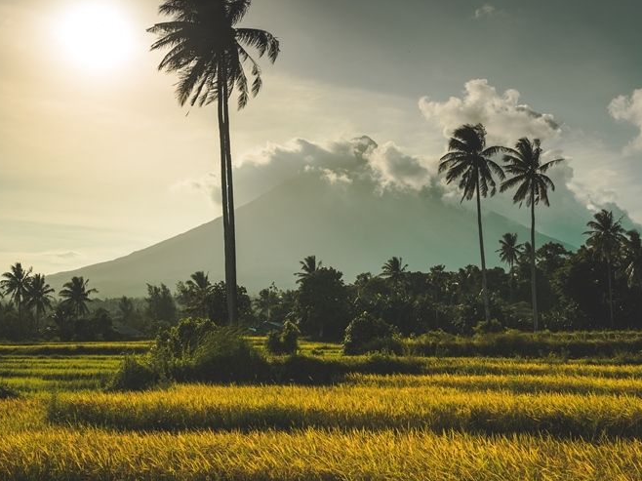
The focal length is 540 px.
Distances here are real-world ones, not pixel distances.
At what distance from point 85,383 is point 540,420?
15888 millimetres

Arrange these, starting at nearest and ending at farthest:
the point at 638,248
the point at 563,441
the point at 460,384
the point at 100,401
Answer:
the point at 563,441 → the point at 100,401 → the point at 460,384 → the point at 638,248

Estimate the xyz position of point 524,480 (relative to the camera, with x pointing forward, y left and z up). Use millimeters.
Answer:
(5492, -2061, -2429)

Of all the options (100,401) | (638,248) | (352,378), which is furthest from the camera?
(638,248)

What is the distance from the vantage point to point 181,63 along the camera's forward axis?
73.1ft

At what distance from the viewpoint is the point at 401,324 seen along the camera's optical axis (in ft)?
163

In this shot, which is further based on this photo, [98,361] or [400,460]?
[98,361]

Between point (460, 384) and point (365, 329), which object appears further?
point (365, 329)

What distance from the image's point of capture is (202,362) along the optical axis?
61.0 ft

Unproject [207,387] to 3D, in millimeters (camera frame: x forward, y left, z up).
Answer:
(14817, 3079, -3994)

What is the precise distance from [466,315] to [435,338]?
22.9 metres

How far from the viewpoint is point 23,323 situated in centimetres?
6454

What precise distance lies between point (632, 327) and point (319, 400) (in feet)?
167

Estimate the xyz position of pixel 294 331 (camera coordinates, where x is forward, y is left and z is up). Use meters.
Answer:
(28.57, 1.40, -4.77)

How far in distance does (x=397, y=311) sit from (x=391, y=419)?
41.6m

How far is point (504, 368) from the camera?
1993cm

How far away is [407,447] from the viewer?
22.6ft

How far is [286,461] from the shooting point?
657 centimetres

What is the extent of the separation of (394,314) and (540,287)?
33452 mm

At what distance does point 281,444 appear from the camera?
23.7 feet

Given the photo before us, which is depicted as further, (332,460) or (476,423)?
(476,423)

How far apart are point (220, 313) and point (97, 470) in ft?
143

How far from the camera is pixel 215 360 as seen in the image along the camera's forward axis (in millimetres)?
18604
